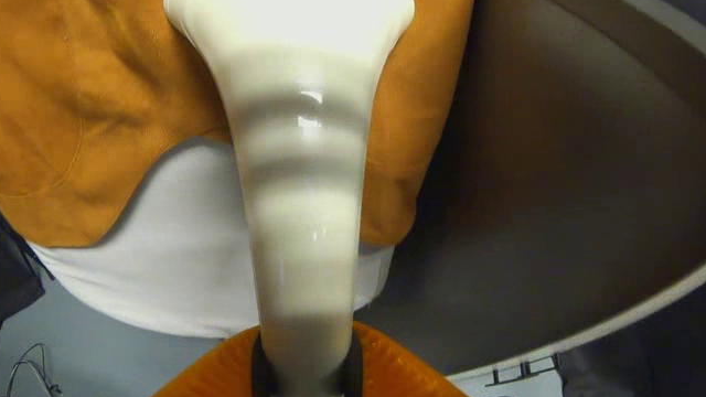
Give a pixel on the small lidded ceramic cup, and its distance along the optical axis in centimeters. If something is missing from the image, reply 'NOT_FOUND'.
NOT_FOUND
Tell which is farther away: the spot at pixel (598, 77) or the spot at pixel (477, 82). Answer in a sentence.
The spot at pixel (477, 82) is further.
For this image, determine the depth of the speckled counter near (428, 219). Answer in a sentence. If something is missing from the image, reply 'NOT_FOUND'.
NOT_FOUND
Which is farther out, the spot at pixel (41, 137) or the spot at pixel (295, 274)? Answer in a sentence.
The spot at pixel (41, 137) sits farther back.
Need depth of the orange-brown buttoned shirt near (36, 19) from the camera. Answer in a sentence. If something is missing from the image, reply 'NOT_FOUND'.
Its depth is about 10.8 cm.
